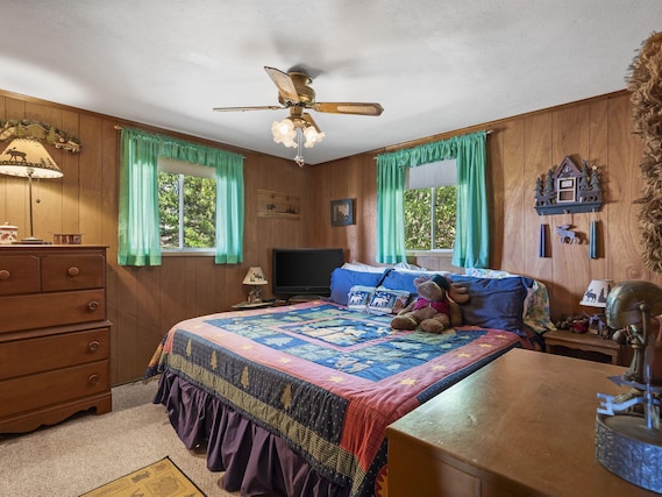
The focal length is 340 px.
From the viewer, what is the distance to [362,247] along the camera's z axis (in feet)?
14.2

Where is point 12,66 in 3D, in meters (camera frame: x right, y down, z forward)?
(-2.13, -1.21, 2.25)

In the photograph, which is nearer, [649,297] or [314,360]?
[649,297]

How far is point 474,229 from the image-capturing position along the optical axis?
10.7ft

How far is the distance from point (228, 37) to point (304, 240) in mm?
3115

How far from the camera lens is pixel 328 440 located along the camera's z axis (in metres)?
1.41

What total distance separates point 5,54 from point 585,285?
4.40 m

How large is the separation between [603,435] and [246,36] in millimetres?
2246

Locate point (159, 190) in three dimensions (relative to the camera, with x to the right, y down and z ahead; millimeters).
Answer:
(-1771, -603, 3508)

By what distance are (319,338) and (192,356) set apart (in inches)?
34.2

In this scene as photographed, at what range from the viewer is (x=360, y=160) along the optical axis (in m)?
4.37

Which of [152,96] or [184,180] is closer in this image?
[152,96]

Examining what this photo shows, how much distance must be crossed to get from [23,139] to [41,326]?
1.37 meters

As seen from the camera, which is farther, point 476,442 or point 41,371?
point 41,371

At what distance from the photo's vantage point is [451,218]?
3.61 meters

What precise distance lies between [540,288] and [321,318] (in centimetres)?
186

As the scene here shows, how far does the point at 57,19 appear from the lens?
1.79 m

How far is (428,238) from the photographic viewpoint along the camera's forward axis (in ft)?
12.4

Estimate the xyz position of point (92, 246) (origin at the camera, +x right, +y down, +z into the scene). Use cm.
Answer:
(-182, -2, 259)

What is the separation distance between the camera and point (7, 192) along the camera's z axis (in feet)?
8.71

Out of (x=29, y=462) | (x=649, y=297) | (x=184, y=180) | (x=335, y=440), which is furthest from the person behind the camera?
(x=184, y=180)

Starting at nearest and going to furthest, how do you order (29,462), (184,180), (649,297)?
(649,297)
(29,462)
(184,180)

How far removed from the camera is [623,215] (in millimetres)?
2606
